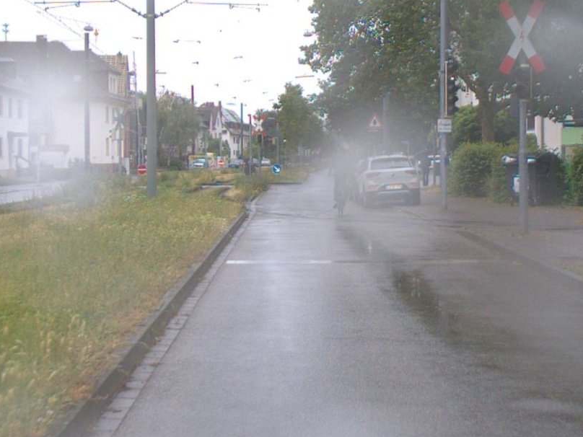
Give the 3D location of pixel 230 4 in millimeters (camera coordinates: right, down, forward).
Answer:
(-1776, -5933, 33798)

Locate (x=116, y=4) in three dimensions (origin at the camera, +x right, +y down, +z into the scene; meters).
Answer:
(-4.97, -5.80, 33.13)

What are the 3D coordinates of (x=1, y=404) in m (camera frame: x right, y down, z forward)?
(-1.44, 0.89, 5.95)

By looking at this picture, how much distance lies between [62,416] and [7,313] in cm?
300

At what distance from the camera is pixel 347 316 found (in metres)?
11.4

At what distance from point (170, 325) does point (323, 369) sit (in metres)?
2.39

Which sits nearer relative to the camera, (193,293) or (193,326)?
(193,326)

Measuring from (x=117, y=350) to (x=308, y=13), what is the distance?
52660 mm

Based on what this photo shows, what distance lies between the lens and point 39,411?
6.07 m

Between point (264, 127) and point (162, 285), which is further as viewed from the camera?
point (264, 127)

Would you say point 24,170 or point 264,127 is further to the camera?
point 24,170

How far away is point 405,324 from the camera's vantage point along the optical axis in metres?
10.9

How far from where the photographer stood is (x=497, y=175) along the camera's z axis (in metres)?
35.3

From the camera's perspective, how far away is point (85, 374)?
7.34 m

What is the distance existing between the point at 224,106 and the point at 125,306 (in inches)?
2432

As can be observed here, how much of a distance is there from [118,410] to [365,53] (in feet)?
183

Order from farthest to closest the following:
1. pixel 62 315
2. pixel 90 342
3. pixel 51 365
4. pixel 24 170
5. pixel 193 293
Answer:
1. pixel 24 170
2. pixel 193 293
3. pixel 62 315
4. pixel 90 342
5. pixel 51 365

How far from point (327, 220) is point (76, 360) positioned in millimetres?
20716

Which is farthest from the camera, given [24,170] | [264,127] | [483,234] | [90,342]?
[24,170]

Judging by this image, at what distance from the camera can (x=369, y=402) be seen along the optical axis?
746cm

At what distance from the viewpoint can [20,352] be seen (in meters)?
7.28

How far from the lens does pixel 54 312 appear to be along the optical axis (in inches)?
363

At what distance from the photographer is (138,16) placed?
108 feet
